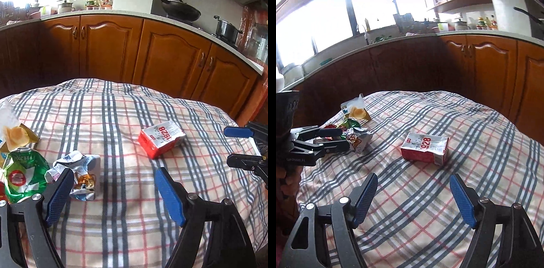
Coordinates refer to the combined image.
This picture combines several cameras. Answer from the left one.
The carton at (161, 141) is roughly 55 mm across.
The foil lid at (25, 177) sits 150 mm from the camera.
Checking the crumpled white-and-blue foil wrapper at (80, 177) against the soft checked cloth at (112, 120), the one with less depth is the crumpled white-and-blue foil wrapper.
